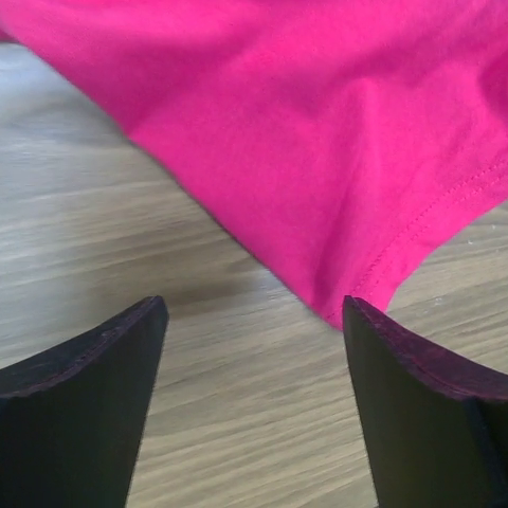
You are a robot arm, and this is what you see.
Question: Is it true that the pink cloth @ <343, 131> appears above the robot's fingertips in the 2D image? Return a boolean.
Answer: True.

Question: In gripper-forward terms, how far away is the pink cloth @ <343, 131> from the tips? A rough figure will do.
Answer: The pink cloth @ <343, 131>: 7 centimeters.

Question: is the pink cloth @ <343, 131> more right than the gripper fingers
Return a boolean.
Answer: True

